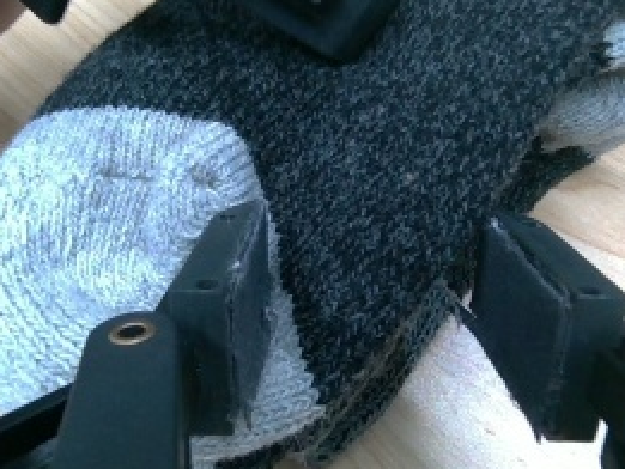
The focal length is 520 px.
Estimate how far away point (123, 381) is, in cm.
5.9
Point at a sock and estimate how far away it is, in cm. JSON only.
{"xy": [523, 65], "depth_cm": 12.0}
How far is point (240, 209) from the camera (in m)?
0.108
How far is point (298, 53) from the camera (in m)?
0.135
